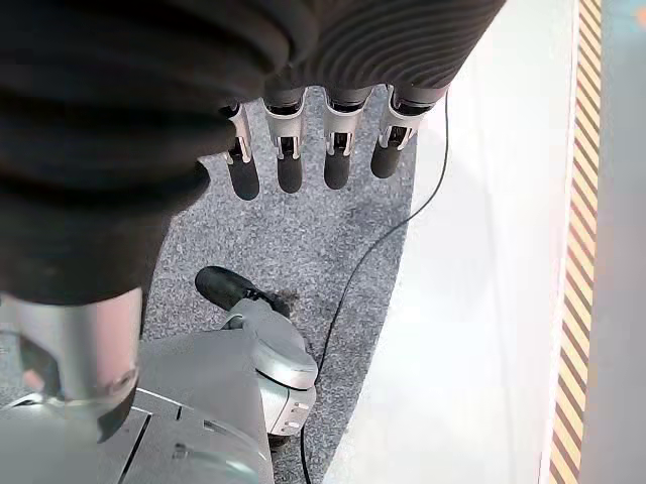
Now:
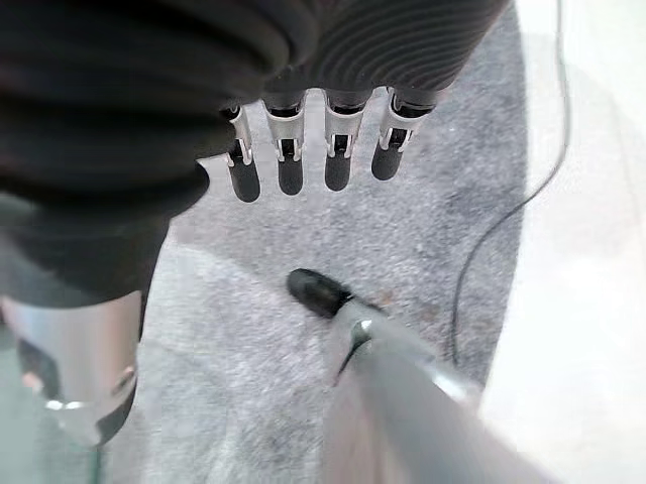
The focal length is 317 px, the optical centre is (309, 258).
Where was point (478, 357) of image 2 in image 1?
[363, 347]
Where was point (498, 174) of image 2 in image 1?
[389, 194]
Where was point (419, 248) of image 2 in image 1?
[322, 252]
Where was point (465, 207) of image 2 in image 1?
[362, 219]
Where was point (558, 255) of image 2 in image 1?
[429, 264]
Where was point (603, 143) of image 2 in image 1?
[469, 176]
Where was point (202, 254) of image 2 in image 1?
hidden
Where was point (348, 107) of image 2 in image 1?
on the gripper
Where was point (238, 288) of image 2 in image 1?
hidden
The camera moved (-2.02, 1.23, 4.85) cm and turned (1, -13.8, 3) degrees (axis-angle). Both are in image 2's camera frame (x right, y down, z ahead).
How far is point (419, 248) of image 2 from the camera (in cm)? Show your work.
In image 1: (322, 252)
Lens distortion: small
With the camera's turn undone = (322, 252) rotated by (-1, 13.8, -3) degrees = (401, 255)
Shift in x = 401 − 419 = -18 px
Pixels from centre = 401 − 309 = 92 px
Depth = (focal length × move right − pixels from centre × move ahead) / shift = (317 × (-2.02) − 92 × 4.85) / (-18) = (-640.34 − 446.2) / (-18) = -1086.54 / (-18) = 60.4 cm
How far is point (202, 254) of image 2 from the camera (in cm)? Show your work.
In image 1: hidden, so can't triangulate
Depth by eye ≈ 63.8 cm
